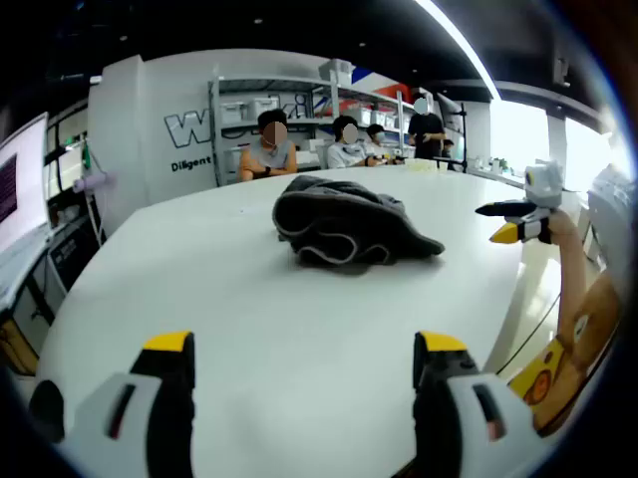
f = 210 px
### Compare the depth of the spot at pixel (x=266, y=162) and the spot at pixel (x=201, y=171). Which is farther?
Of the spot at pixel (x=266, y=162) and the spot at pixel (x=201, y=171), the more remote from the camera is the spot at pixel (x=201, y=171).

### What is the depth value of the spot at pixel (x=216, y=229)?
The photo places the spot at pixel (x=216, y=229) at a depth of 46.5 cm.

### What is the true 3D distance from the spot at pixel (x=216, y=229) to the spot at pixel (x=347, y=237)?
The distance of the spot at pixel (x=216, y=229) from the spot at pixel (x=347, y=237) is about 33.2 cm.

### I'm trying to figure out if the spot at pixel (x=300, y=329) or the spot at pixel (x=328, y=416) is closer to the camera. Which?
Of the spot at pixel (x=328, y=416) and the spot at pixel (x=300, y=329), the one nearer the lens is the spot at pixel (x=328, y=416).

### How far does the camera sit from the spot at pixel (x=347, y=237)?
The range from the camera to the spot at pixel (x=347, y=237) is 28.1 cm.

